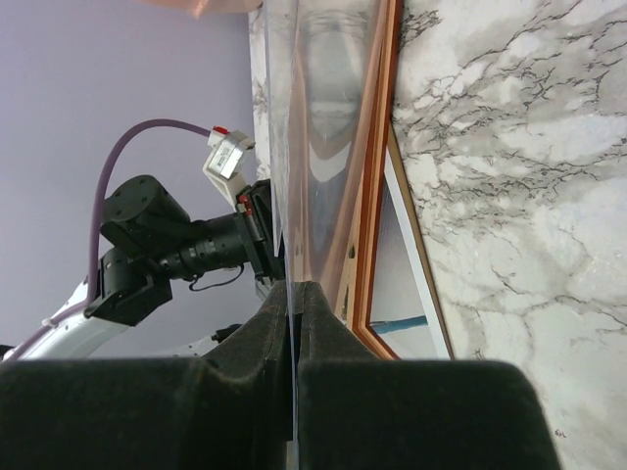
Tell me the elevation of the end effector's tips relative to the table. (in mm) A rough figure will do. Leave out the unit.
172
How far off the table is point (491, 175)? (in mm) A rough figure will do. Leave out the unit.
0
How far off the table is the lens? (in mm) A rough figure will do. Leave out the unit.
221
